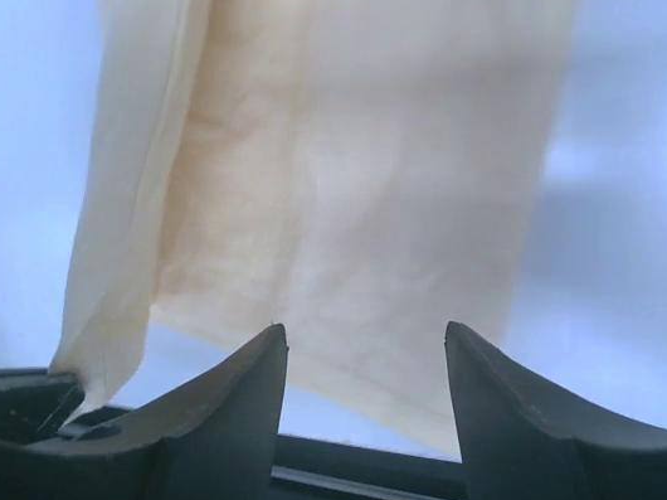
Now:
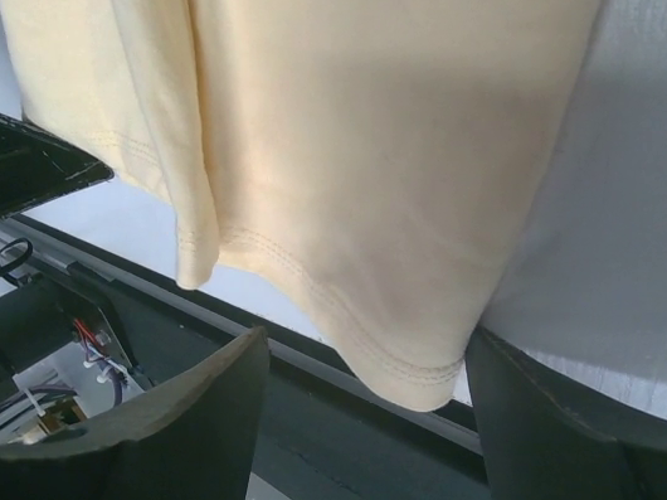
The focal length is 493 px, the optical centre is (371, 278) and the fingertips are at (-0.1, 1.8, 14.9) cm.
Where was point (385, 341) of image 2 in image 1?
[428, 403]
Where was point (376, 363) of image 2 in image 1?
[423, 422]
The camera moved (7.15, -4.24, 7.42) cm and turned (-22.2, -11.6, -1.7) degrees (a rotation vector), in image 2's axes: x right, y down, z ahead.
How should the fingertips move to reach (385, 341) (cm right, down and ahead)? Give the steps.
In image 1: (428, 403)
Lens distortion: small
Corrected for the turn = (428, 403) rotated by (22.2, 11.6, 1.7) degrees = (531, 213)
Disparity in x = 531 - 385 = 146 px
Pixels from centre = 531 - 371 = 160 px
Depth = (focal length × move right - pixels from centre × move ahead) / disparity = (493 × 7.15 - 160 × 7.42) / 146 = (3524.95 - 1187.2) / 146 = 2337.75 / 146 = 16.0 cm
Right of the camera = (x - centre x) × depth / focal length = (385 - 371) × 16.0 / 493 = 0.5 cm
Down from the camera = (y - centre y) × depth / focal length = (341 - 278) × 16.0 / 493 = 2.0 cm
Offset = (right, down, depth) - fingertips = (0.5, 2.0, 16.0) - (-0.1, 1.8, 14.9) = (0.6, 0.2, 1.1) cm
Between the fingers? maybe
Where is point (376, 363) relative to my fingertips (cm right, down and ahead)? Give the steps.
In image 1: (423, 422)
Lens distortion: small
Corrected for the turn = (423, 422) rotated by (22.2, 11.6, 1.7) degrees = (523, 231)
Disparity in x = 523 - 376 = 147 px
Pixels from centre = 523 - 371 = 152 px
Depth = (focal length × move right - pixels from centre × move ahead) / disparity = (493 × 7.15 - 152 × 7.42) / 147 = (3524.95 - 1127.84) / 147 = 2397.11 / 147 = 16.3 cm
Right of the camera = (x - centre x) × depth / focal length = (376 - 371) × 16.3 / 493 = 0.2 cm
Down from the camera = (y - centre y) × depth / focal length = (363 - 278) × 16.3 / 493 = 2.8 cm
Offset = (right, down, depth) - fingertips = (0.2, 2.8, 16.3) - (-0.1, 1.8, 14.9) = (0.3, 1.0, 1.4) cm
Between the fingers? maybe
